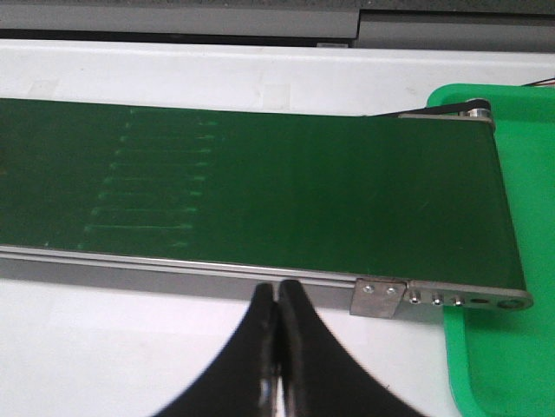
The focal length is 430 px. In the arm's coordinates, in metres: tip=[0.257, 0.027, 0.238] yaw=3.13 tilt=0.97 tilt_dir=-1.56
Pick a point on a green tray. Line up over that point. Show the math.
Green tray: pixel (499, 354)
Going straight down, the gripper lands at: (297, 414)
Offset right in the picture: about 0.153 m
Offset up in the picture: about 0.049 m
Picture right, in the arm's axes = (cos(yaw), sin(yaw)) = (cos(3.13), sin(3.13)) = (-1.000, 0.012)
Picture up, in the arm's axes = (-sin(yaw), cos(yaw)) = (-0.012, -1.000)
Move = offset right * picture right + offset up * picture up = 0.153 * (-1.000, 0.012) + 0.049 * (-0.012, -1.000) = (-0.154, -0.047) m
Target = tip + move = (0.257, 0.027) + (-0.154, -0.047) = (0.103, -0.020) m
Length of the move = sqrt((-0.154)^2 + (-0.047)^2) = 0.161 m
Lined up before the move (within 0.02 m)? 0.161 >= 0.02, so no
